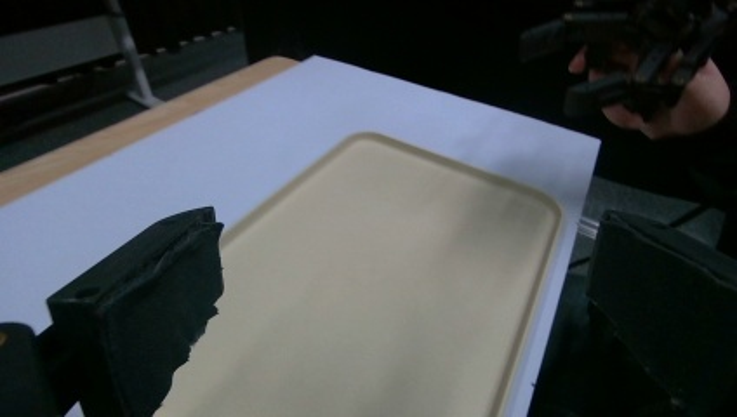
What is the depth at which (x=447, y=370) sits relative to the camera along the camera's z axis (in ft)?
0.888

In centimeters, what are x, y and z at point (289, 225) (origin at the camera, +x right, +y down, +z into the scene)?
(-7.8, 1.6, 37.0)

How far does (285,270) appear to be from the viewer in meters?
0.330

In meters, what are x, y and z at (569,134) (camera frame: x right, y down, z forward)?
(0.285, -0.106, 0.534)

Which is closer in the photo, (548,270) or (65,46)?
(548,270)

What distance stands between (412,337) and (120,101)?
2032 mm

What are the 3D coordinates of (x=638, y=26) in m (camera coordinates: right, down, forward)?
(0.216, -0.146, 0.300)

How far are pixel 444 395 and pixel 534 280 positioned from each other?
139mm

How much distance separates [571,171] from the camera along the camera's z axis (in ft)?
1.533

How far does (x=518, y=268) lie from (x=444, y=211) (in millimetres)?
95

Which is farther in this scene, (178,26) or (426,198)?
(178,26)

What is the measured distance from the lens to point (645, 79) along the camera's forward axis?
0.862ft

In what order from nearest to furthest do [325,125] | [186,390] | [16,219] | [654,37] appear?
1. [186,390]
2. [654,37]
3. [16,219]
4. [325,125]

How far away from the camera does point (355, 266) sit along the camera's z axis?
0.337m

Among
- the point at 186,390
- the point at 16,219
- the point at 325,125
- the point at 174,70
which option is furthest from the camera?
the point at 174,70

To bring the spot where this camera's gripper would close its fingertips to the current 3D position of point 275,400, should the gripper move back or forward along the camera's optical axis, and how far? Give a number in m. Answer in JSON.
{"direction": "forward", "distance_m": 0.136}

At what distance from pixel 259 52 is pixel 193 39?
1.097 meters

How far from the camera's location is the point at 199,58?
217.8cm

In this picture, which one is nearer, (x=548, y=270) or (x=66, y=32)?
(x=548, y=270)

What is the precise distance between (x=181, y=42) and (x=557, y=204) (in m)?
2.458

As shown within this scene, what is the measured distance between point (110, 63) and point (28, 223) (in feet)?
6.934

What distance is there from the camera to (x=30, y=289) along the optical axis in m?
0.303

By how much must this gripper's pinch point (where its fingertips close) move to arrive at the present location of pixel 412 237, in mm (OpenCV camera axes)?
(33, 20, 255)

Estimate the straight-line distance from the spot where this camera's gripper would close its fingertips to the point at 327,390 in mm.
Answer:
187

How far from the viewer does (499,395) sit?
25.6 centimetres

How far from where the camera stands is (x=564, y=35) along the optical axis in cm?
32.6

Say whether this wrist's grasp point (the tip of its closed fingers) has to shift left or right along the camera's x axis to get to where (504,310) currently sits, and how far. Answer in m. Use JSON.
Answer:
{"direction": "right", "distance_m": 0.103}
